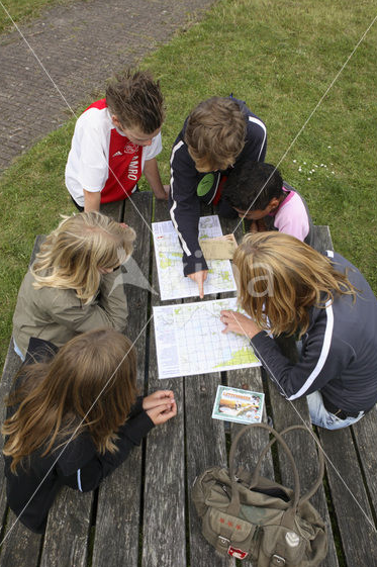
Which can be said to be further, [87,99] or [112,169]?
[87,99]

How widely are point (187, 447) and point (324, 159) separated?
361cm

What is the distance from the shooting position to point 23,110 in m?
4.90

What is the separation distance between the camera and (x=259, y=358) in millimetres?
2020

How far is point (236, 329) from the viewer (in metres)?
2.11

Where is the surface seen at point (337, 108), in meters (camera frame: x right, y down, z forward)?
(1.70, -2.00, 4.98)

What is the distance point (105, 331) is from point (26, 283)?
29.4 inches

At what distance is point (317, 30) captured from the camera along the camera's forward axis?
19.7ft

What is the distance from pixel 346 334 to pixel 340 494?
675 millimetres

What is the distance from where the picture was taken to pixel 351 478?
188 cm

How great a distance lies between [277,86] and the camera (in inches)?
206

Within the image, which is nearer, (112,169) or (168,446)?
(168,446)

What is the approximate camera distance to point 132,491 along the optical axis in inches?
66.4

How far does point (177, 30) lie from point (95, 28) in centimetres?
114

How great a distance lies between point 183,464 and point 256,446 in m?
0.30

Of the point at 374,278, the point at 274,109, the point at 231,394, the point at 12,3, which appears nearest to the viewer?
the point at 231,394

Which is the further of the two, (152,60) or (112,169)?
(152,60)

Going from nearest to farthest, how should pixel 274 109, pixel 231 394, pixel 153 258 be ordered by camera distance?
1. pixel 231 394
2. pixel 153 258
3. pixel 274 109

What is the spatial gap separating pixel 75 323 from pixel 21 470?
698mm

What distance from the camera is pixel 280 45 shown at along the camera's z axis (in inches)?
227

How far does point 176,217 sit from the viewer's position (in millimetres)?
2544

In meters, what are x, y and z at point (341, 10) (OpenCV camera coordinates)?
(2.25, -4.01, 6.36)

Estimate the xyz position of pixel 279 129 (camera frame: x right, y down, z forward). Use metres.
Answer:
(0.99, -1.68, 4.75)
